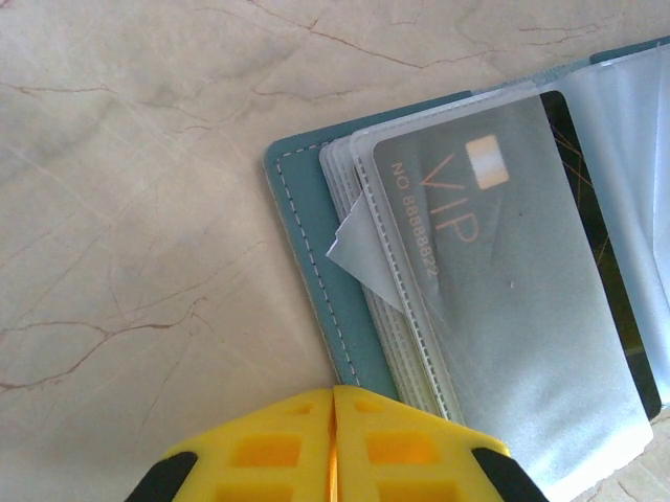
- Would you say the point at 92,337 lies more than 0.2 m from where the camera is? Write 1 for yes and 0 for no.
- 0
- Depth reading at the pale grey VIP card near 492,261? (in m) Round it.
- 0.09 m
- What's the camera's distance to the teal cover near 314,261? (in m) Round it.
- 0.09 m
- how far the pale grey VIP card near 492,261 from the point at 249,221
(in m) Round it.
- 0.05 m
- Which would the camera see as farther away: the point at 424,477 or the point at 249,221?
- the point at 249,221
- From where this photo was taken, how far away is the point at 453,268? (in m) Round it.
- 0.09 m
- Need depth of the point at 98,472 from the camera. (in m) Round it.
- 0.08 m
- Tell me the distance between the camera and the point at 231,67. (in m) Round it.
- 0.09 m
